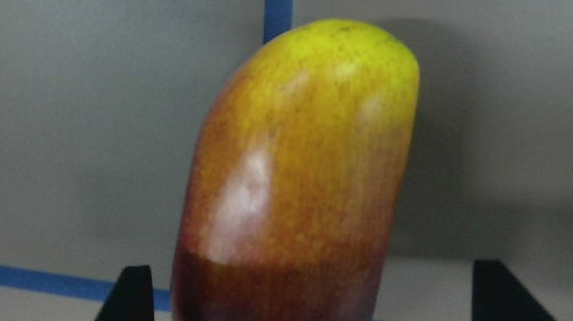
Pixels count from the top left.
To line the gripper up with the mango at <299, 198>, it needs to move 4 mm left.
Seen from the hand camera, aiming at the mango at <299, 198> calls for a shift up.
